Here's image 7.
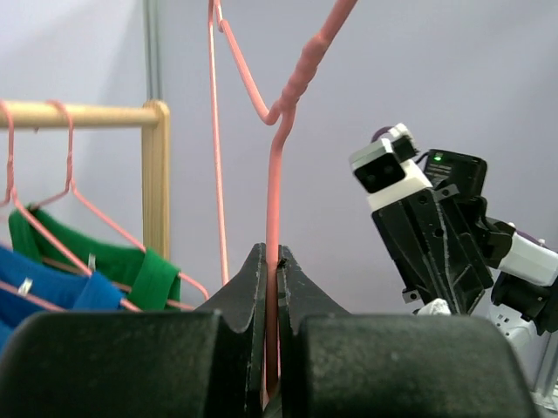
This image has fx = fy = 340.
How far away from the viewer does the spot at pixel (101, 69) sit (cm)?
The spot at pixel (101, 69) sits about 78.4 centimetres away.
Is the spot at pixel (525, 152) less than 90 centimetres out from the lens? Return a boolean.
true
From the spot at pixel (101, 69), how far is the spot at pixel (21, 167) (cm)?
They're about 29.8 centimetres apart.
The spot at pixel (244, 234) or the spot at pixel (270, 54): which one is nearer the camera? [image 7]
The spot at pixel (270, 54), it seems.
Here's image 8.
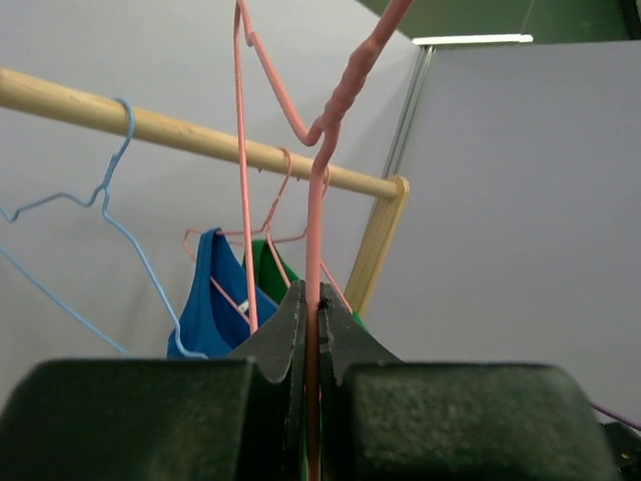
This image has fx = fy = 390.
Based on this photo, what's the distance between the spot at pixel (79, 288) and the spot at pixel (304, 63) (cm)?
About 59.4 centimetres apart.
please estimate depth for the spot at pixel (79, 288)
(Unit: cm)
64.2 centimetres, roughly.
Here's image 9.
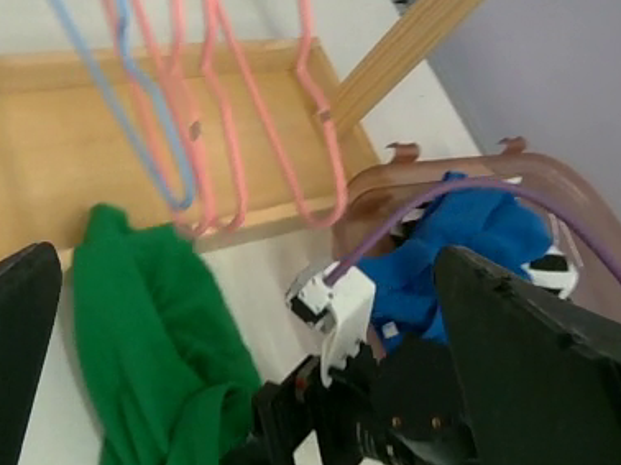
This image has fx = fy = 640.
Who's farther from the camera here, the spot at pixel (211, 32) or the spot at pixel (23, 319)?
The more distant is the spot at pixel (211, 32).
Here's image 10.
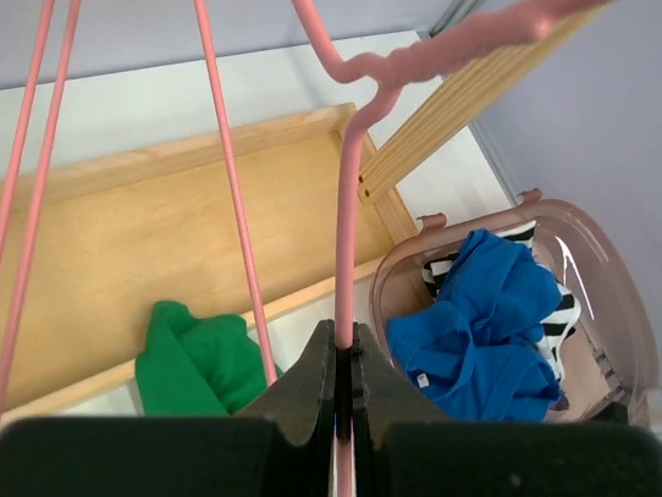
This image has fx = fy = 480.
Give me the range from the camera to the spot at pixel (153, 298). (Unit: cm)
The depth is 55.1 centimetres.
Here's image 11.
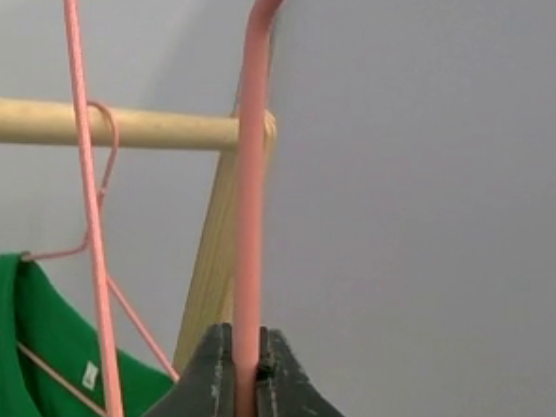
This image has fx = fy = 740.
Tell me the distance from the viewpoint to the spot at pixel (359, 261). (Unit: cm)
About 99.7 centimetres from the camera.
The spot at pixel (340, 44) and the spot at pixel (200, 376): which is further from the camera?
The spot at pixel (340, 44), by depth.
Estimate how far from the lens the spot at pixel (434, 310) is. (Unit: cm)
Estimated at 93.1 centimetres.
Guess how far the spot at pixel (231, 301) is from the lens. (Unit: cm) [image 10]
It's roughly 58.0 centimetres from the lens.
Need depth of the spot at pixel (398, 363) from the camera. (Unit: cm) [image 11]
That's 96.0 centimetres.
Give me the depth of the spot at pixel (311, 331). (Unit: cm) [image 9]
About 69.6 centimetres from the camera.
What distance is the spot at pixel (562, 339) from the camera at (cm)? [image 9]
Its depth is about 9.6 centimetres.
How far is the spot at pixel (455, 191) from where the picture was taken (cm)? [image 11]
About 91.6 centimetres from the camera.
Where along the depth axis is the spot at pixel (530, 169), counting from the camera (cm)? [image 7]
It's about 68.4 centimetres away.
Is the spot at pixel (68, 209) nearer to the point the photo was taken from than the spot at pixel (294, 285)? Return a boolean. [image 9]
false
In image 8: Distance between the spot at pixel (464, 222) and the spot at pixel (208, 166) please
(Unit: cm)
I'd say 58.4 centimetres.
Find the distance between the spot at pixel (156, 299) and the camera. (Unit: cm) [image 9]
59.3 centimetres or so.
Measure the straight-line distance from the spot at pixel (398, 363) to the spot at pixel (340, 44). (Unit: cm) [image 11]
43.8 centimetres or so.
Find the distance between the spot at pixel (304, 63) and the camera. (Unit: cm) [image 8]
The spot at pixel (304, 63) sits about 79.4 centimetres away.
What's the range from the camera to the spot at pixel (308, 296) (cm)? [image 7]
Close to 9.0 centimetres.
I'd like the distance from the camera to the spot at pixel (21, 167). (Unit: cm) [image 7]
It's about 64.0 centimetres away.
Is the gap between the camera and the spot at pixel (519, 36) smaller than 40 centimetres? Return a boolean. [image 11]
false
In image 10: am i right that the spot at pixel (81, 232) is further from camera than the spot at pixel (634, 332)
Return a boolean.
false
